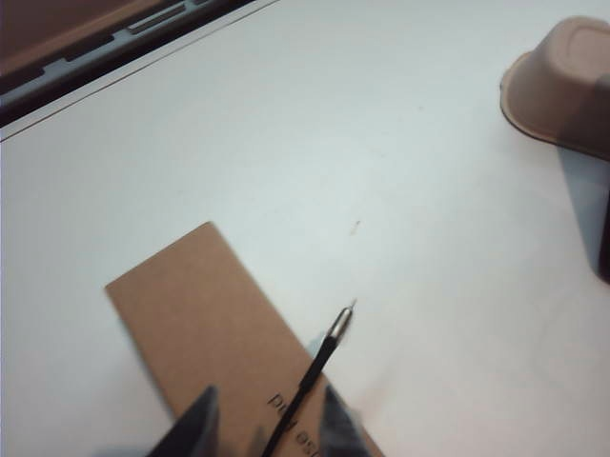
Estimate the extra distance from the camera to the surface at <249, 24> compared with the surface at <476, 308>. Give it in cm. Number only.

15

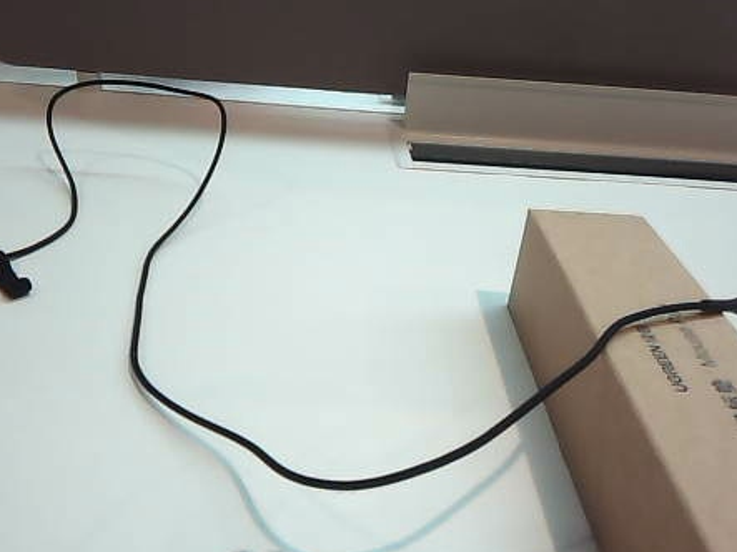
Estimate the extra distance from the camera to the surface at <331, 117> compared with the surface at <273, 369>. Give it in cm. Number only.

37

